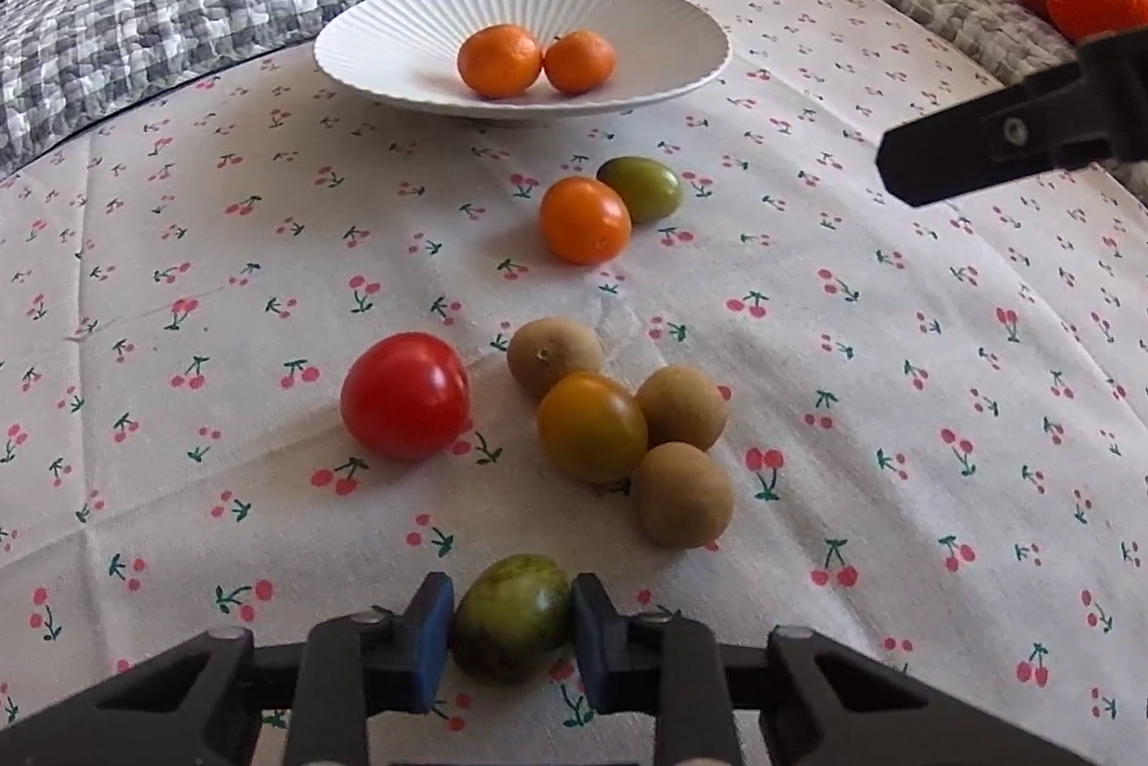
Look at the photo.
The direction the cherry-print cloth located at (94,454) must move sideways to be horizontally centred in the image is right.
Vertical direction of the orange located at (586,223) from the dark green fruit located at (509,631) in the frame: up
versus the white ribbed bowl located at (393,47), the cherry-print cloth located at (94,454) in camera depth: closer
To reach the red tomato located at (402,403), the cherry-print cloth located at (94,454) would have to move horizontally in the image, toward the right.
